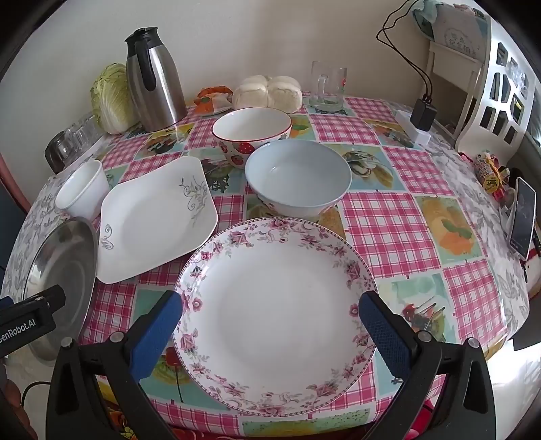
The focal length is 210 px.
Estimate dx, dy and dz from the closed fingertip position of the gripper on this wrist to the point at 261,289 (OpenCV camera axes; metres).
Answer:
(-0.009, 0.017, 0.063)

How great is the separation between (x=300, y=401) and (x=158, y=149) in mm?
451

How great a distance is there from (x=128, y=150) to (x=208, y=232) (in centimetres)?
35.8

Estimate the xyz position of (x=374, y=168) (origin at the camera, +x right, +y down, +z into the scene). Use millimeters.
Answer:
(169, -103, 291)

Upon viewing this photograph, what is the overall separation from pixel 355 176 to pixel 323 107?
9.63 inches

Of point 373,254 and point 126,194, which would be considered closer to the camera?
point 373,254

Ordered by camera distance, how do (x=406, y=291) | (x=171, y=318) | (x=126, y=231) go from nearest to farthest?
(x=171, y=318) → (x=406, y=291) → (x=126, y=231)

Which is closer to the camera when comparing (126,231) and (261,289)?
(261,289)

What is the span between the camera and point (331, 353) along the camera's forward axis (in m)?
0.15

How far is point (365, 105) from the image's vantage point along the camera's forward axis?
1.448 feet

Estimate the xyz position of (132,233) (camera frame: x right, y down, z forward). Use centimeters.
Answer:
(-18.2, 0.0, 23.4)

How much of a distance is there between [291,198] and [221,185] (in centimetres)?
10.9

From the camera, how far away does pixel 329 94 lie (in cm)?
37.2

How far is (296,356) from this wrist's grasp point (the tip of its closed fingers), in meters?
0.08

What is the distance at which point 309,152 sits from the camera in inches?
9.69

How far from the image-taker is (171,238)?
0.23 metres

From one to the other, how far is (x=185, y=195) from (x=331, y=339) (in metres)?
0.24

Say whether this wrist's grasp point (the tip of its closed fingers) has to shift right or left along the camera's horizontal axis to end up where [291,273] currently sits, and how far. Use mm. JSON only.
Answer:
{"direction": "right", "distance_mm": 21}

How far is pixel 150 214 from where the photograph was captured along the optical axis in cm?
25.0

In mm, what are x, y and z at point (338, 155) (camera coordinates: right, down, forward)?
(82, -91, 225)

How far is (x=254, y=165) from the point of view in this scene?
0.23 metres

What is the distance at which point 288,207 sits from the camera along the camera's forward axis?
185mm

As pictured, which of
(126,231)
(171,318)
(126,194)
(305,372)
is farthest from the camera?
(126,194)

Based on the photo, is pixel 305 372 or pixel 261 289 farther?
pixel 261 289

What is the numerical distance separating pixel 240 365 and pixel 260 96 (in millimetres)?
443

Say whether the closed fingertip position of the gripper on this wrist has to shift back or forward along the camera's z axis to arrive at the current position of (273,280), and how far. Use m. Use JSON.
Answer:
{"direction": "forward", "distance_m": 0.067}

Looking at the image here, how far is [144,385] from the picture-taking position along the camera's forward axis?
0.14 meters
